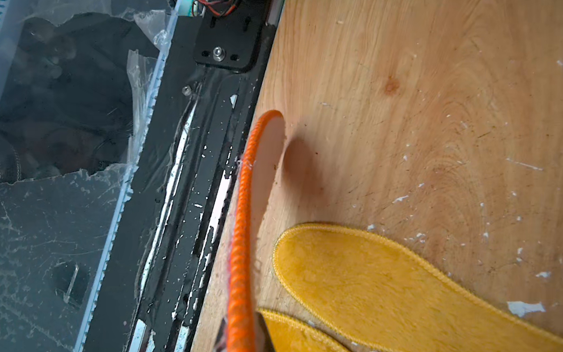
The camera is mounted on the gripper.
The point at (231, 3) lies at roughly 29 cm from the camera.
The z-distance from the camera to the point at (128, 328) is 27 cm.
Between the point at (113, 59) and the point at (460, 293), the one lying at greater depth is the point at (113, 59).
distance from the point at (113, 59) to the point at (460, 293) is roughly 42 cm
